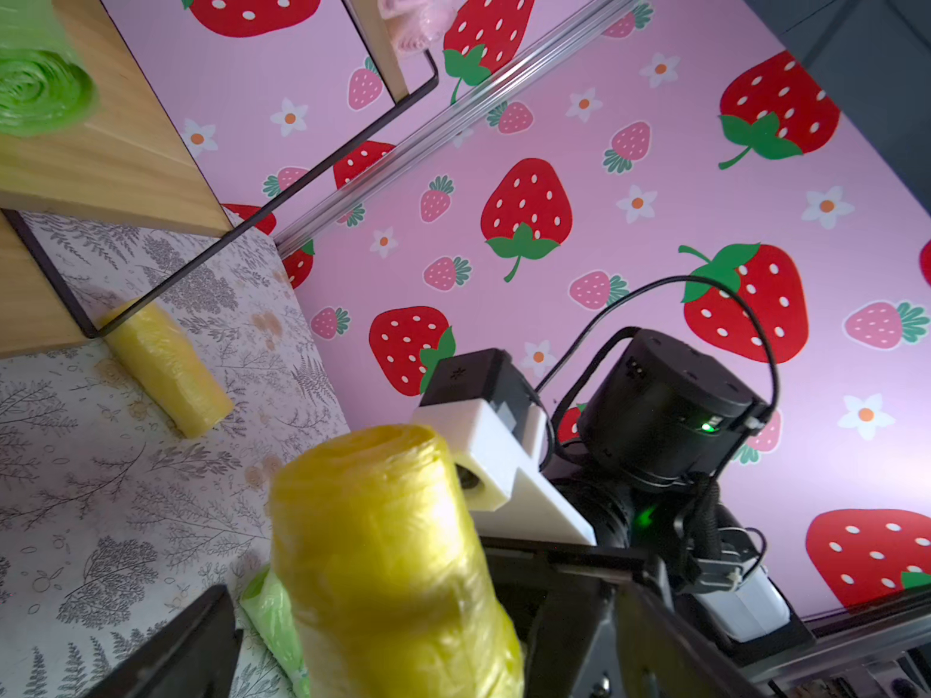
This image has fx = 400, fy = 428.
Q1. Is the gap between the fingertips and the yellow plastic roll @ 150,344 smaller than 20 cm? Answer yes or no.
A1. no

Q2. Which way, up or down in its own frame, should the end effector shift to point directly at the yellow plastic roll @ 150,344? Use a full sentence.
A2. In gripper coordinates, pointing straight at the yellow plastic roll @ 150,344 requires the gripper to move down.

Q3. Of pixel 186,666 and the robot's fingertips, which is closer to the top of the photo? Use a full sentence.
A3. The robot's fingertips are closer to the top edge than pixel 186,666.

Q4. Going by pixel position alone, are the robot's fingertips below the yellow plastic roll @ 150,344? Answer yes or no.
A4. Yes.

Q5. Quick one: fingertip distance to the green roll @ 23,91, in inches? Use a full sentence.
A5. The distance from the fingertips to the green roll @ 23,91 is 9.3 in.

